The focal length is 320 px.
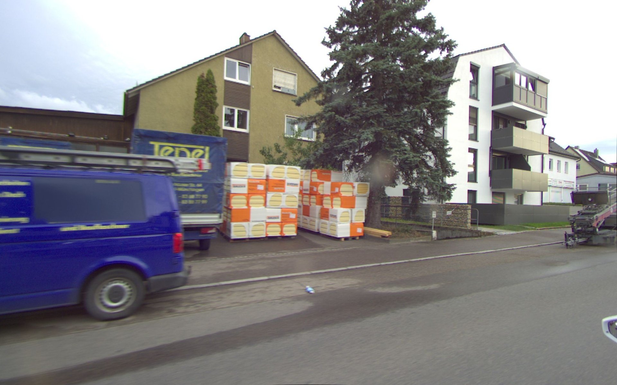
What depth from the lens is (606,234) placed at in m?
11.7

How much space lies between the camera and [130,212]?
424 centimetres

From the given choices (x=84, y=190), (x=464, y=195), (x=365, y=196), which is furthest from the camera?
(x=464, y=195)

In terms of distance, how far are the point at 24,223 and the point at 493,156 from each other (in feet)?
94.4

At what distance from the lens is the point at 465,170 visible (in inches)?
851

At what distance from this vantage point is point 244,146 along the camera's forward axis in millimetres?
18165

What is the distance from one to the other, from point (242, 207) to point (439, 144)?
25.5 feet

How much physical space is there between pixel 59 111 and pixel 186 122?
762cm

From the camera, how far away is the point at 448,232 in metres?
15.0

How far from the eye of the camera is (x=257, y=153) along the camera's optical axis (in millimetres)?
18542

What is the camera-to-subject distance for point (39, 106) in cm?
1711

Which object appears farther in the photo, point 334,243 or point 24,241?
point 334,243

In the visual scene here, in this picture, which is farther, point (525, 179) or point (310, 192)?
point (525, 179)

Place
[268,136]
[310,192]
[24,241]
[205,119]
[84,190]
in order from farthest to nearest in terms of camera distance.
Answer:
[268,136]
[205,119]
[310,192]
[84,190]
[24,241]

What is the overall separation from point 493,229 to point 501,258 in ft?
22.8

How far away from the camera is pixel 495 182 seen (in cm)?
2259

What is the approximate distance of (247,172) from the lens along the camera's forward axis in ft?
34.6

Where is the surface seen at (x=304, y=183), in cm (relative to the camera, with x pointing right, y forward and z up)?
(-26, 1336, 45)

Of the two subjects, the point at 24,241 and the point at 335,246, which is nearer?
the point at 24,241

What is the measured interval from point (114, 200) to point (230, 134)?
46.1 feet

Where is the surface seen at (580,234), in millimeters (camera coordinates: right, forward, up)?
(10127, 11896, -1417)

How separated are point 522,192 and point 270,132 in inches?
832

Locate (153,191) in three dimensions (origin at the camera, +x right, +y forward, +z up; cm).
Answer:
(-220, 442, 5)
